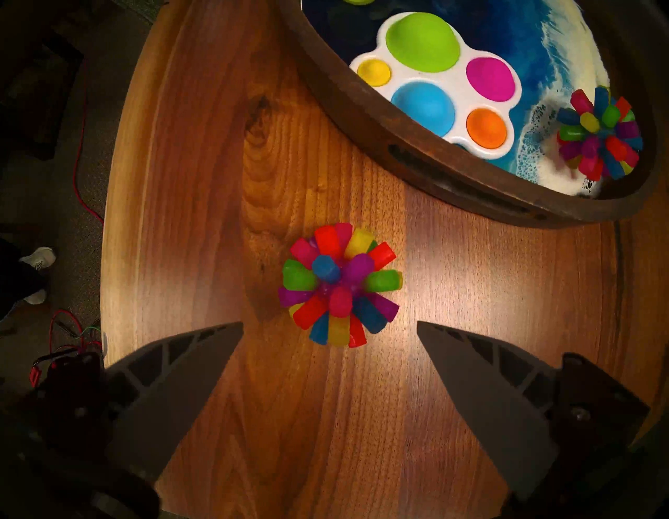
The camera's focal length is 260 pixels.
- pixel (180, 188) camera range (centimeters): 19.8
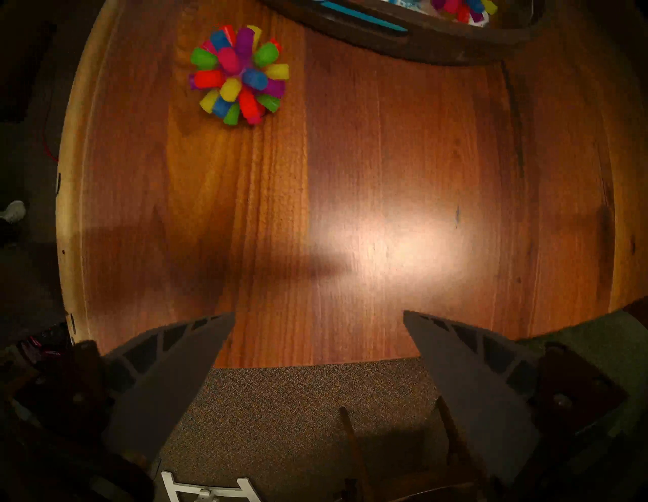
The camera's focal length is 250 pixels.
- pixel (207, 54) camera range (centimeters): 14.8
